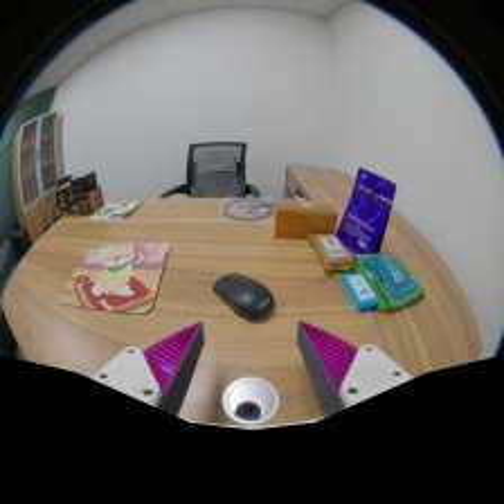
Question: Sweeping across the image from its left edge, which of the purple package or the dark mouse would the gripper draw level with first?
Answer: the dark mouse

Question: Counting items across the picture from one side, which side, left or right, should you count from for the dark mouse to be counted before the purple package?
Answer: left

